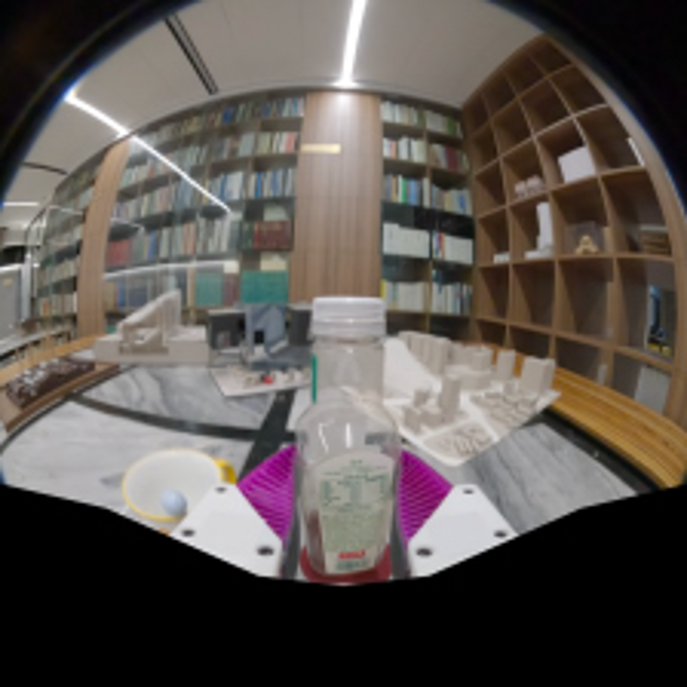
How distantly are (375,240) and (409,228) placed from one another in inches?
15.26

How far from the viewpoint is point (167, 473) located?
7.09 inches

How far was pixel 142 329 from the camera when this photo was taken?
0.77 metres

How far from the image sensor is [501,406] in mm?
527

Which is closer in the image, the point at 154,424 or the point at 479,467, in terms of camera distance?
the point at 479,467

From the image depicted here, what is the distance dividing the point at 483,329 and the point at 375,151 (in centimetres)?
199.3

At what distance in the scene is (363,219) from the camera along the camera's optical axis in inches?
83.93

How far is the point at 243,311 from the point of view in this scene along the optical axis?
0.68 m

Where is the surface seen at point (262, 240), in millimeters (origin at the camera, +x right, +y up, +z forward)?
(-699, 872, 2108)

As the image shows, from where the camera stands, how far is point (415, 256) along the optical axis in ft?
7.40

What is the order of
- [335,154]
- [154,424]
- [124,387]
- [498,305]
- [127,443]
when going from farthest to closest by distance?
[498,305] > [335,154] > [124,387] > [154,424] > [127,443]

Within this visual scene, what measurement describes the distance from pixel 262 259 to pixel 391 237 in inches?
44.79

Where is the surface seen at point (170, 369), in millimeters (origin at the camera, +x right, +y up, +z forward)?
(-567, -88, 738)

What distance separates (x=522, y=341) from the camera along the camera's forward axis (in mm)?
1903

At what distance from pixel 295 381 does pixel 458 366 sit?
1.594 ft

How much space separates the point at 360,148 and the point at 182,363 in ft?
7.66

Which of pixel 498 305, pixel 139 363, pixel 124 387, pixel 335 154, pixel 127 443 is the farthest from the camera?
pixel 498 305

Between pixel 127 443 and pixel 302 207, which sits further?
pixel 302 207

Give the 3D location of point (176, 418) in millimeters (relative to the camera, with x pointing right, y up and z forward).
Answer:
(-332, -150, 439)

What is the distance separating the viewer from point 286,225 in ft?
6.92

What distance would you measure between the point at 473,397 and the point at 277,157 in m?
2.52

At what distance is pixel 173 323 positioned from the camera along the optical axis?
831 millimetres
